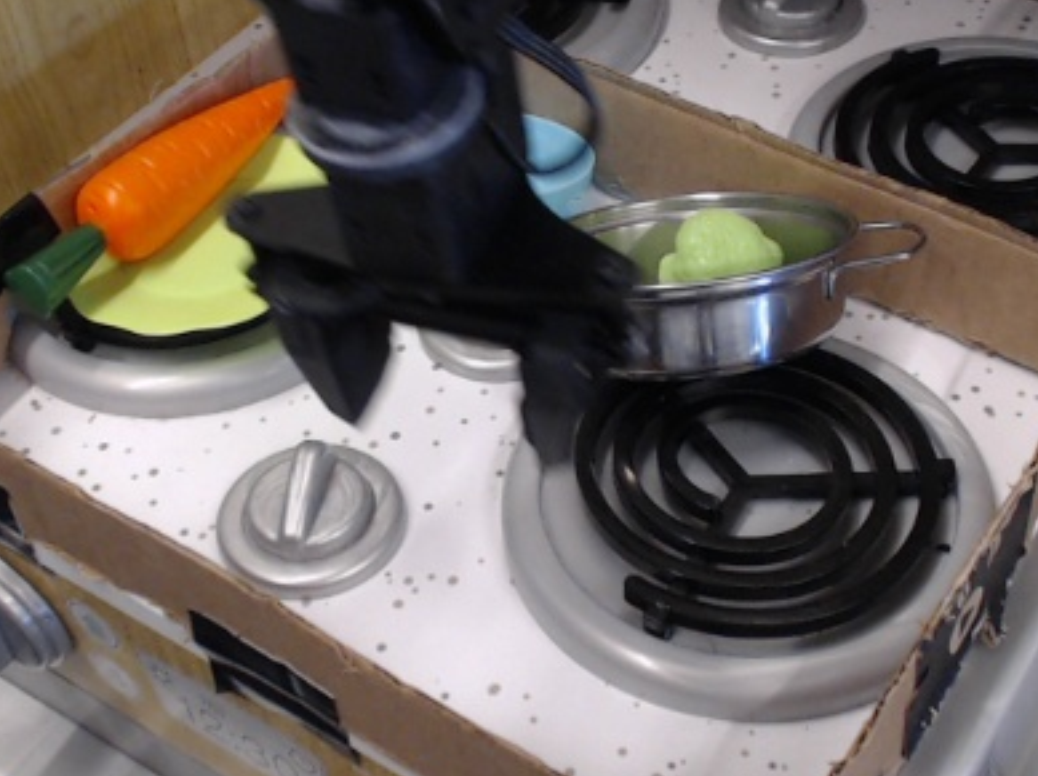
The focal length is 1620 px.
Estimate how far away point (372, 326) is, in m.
0.419
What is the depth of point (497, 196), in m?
0.372
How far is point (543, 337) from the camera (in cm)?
36.6
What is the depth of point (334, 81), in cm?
32.3
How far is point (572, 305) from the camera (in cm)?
36.6
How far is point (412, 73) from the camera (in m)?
0.317
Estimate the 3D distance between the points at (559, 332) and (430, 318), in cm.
3.6
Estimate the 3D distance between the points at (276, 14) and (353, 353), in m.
0.117
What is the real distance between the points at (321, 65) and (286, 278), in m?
0.079
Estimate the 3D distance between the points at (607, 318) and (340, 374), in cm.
7.9
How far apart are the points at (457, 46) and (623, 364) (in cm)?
9.1
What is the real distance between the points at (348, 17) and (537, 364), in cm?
9.6
